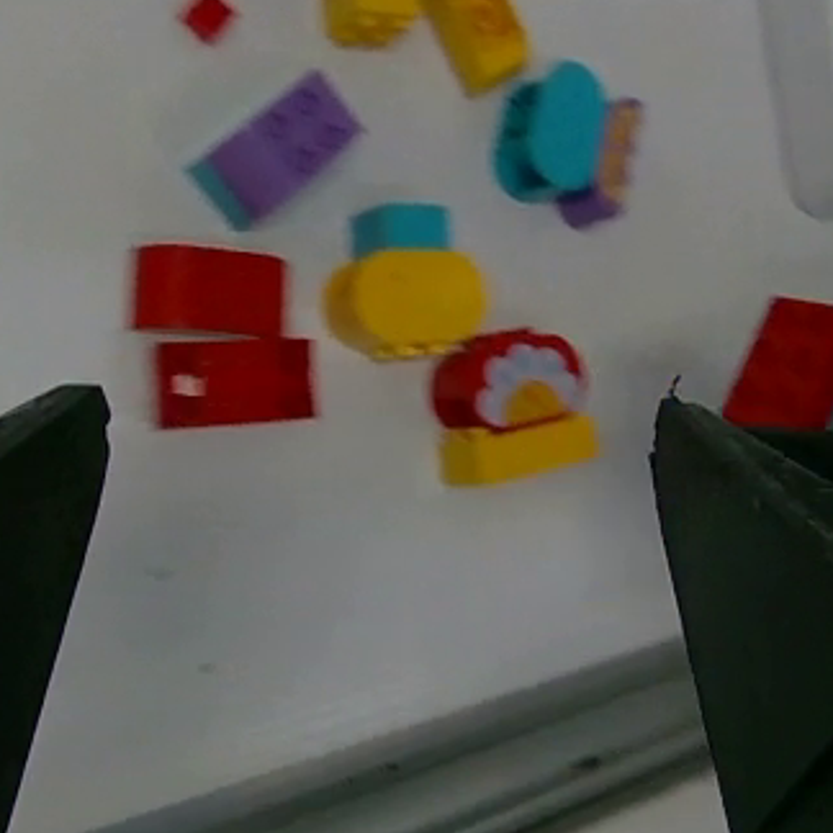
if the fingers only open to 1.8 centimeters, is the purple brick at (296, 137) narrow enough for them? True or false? false
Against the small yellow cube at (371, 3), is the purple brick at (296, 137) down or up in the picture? down
